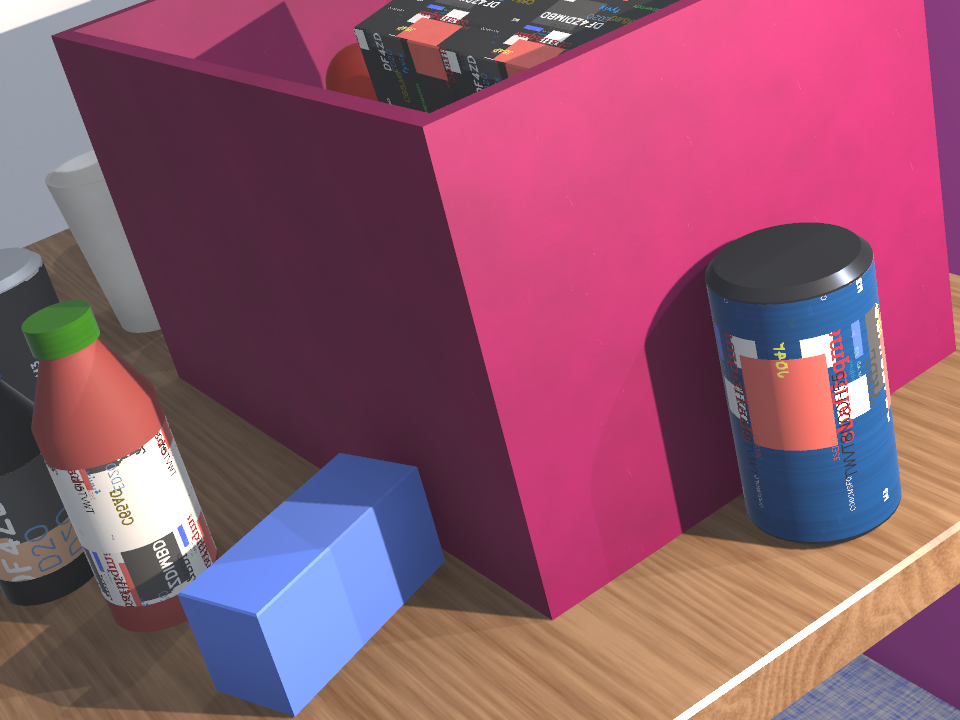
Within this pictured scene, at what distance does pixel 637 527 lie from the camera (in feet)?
2.040

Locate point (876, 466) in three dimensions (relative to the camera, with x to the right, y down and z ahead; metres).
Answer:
(0.161, 0.043, 0.593)

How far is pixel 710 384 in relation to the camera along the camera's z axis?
0.625 meters

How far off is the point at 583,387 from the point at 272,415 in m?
0.256

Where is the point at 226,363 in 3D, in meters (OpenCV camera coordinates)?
(-0.141, 0.002, 0.812)

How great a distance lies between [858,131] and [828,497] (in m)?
0.164

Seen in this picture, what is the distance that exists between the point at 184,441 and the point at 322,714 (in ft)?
0.909

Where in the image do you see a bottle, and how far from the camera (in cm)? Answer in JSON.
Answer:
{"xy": [116, 469], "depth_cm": 62.9}

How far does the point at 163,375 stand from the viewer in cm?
91.1

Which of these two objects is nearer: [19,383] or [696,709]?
[696,709]

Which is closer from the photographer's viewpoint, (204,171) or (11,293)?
(204,171)

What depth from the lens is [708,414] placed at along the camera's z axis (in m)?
0.629

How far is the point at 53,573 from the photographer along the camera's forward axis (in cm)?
70.5

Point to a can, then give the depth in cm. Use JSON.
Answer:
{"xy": [806, 381], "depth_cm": 56.7}

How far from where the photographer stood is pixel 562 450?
58.5 cm

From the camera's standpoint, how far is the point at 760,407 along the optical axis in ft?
1.910

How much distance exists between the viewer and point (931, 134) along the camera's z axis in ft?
2.185

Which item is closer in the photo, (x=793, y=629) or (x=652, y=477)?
(x=793, y=629)

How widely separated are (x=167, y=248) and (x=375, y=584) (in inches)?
10.75
